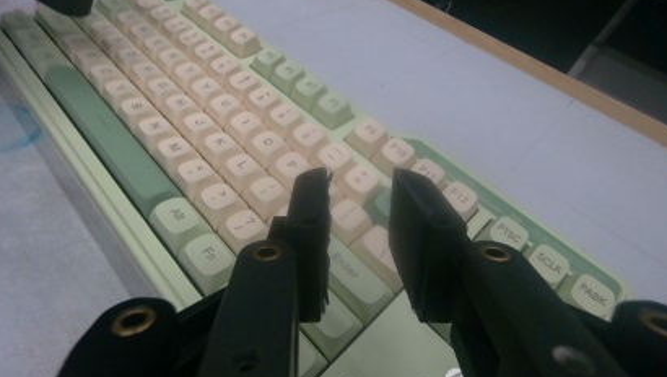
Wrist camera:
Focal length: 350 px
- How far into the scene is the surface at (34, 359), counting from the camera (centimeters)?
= 12.6
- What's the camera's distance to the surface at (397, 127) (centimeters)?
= 25.8
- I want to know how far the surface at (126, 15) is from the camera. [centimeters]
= 23.1
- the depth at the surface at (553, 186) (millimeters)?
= 245
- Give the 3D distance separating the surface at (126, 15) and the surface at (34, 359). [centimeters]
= 21.0
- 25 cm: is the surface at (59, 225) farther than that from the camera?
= Nope
